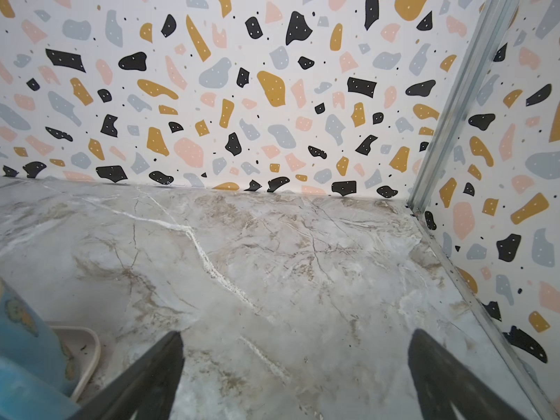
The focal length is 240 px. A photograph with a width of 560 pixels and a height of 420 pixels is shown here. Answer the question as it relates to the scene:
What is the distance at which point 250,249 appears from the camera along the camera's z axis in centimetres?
37.1

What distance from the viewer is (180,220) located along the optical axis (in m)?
0.418

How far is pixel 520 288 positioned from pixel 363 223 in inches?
9.02

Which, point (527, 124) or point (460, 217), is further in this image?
point (460, 217)

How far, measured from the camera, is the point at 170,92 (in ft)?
1.430

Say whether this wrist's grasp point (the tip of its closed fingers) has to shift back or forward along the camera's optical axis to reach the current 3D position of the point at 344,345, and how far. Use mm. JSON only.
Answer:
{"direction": "forward", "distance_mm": 167}

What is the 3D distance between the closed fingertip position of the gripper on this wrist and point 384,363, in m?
0.213

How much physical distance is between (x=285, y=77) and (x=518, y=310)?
48.2cm

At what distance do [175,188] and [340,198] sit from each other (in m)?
0.342

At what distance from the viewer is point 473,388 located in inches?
2.40

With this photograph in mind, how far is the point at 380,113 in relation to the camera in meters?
0.437

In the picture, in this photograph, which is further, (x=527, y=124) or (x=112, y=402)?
(x=527, y=124)

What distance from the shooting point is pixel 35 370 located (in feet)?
0.629

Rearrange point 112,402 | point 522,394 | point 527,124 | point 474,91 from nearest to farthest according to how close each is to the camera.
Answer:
point 112,402, point 522,394, point 527,124, point 474,91

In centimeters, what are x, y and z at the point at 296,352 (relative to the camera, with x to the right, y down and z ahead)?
(1.9, 14.4, 25.6)

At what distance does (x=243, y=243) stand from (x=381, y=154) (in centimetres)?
32.9

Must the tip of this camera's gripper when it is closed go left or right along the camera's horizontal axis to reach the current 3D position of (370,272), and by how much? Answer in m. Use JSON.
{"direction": "right", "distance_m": 0.129}

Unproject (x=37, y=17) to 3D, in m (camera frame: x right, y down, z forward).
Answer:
(-0.369, -0.276, 0.385)

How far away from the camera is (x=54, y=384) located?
0.206 metres

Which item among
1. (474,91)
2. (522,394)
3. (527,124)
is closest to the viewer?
(522,394)

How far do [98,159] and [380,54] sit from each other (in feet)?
1.888

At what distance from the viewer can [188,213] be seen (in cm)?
43.3

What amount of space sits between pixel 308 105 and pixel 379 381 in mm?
403

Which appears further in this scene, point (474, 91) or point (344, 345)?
point (474, 91)

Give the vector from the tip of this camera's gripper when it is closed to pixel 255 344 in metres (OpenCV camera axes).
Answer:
(-0.032, 0.087, 0.166)

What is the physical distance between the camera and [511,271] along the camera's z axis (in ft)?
1.032

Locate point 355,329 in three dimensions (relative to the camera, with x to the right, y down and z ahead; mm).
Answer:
(90, 133, 274)
